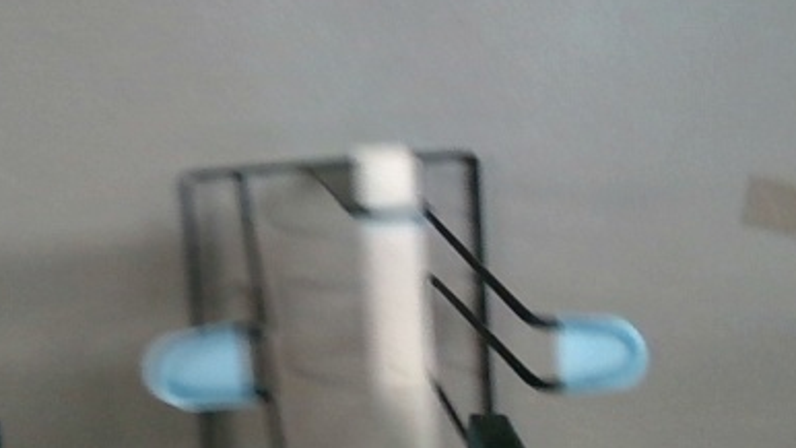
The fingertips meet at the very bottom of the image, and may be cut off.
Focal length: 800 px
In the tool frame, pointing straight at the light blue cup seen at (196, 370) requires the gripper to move down.
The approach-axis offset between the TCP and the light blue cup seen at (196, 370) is 0.104 m.
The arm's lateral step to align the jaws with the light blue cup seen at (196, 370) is 0.021 m to the left.
